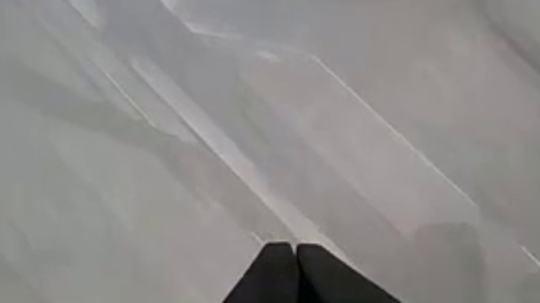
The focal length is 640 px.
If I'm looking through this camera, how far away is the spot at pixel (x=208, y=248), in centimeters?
28.6
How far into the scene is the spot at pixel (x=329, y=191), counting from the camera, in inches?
10.9
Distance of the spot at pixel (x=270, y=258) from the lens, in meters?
0.097
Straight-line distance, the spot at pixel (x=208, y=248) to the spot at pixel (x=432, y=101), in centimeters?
11.5
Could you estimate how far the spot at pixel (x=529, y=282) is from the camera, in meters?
0.253
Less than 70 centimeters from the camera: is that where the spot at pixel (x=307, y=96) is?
Yes.
